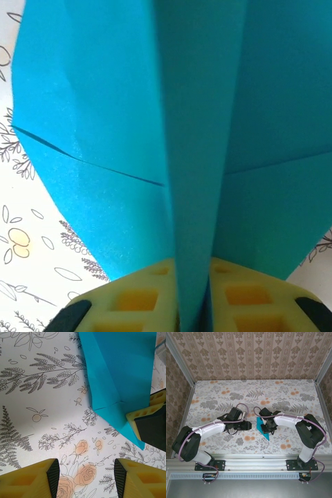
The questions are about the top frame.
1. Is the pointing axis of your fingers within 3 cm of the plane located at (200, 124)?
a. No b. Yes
a
